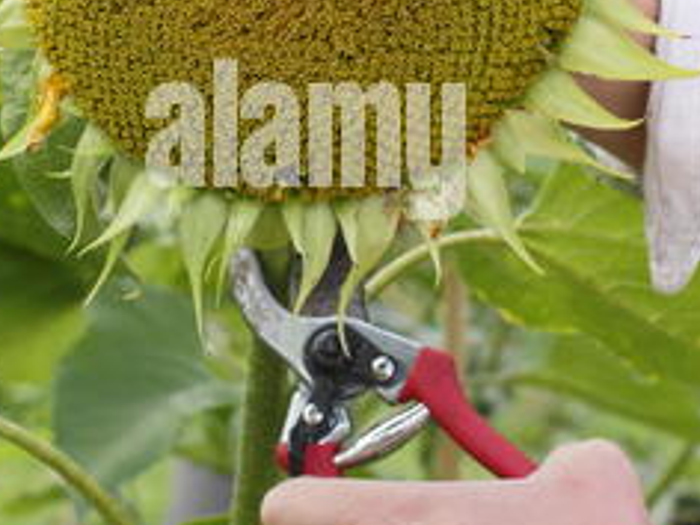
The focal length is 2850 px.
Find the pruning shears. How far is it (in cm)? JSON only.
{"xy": [351, 375], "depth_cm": 80.4}
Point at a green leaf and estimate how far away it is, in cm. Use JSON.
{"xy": [131, 384], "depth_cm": 110.6}
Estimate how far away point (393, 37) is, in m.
0.713
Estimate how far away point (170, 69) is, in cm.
72.3
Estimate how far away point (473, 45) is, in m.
0.719
